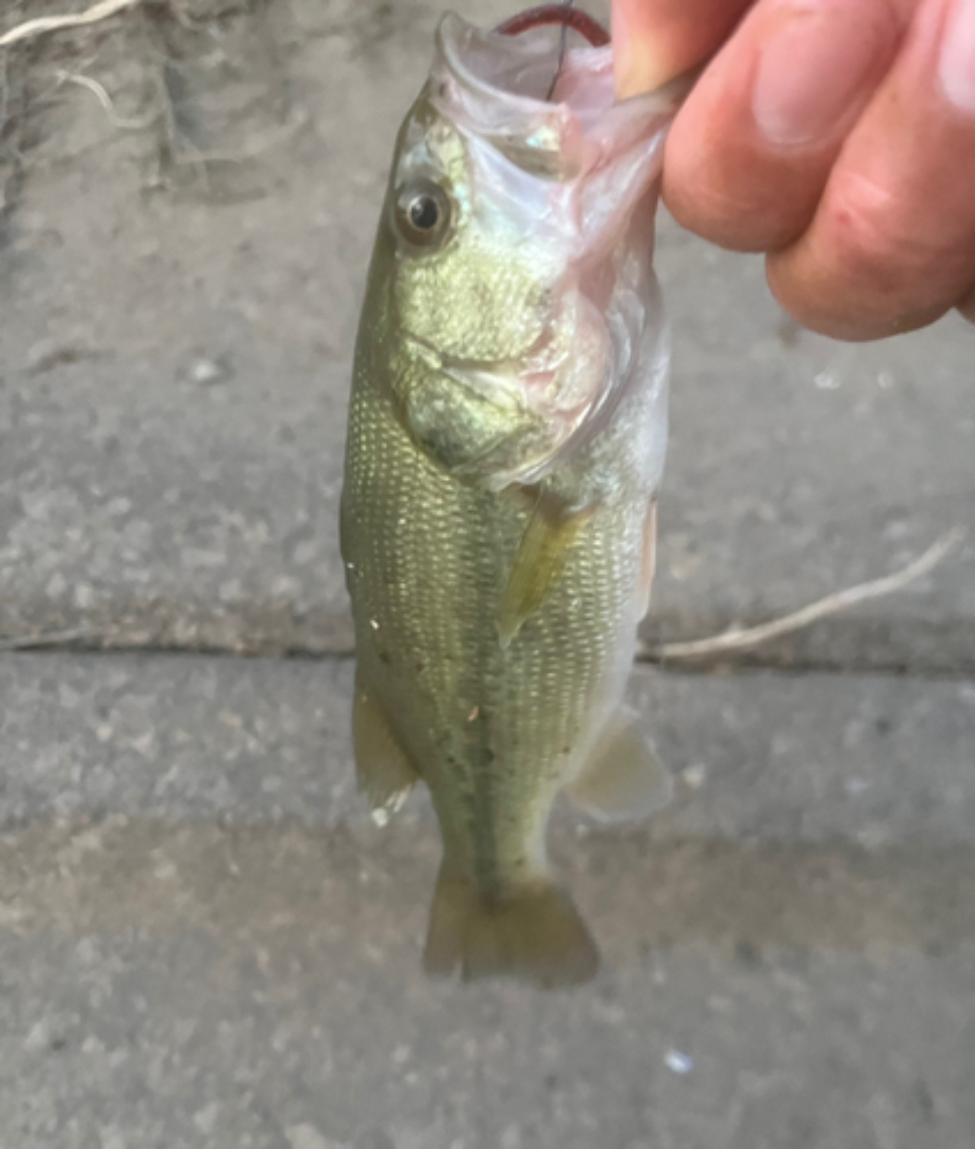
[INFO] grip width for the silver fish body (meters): 0.05
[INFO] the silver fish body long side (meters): 0.14
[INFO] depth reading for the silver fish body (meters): 0.18
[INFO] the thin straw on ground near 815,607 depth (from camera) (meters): 0.29
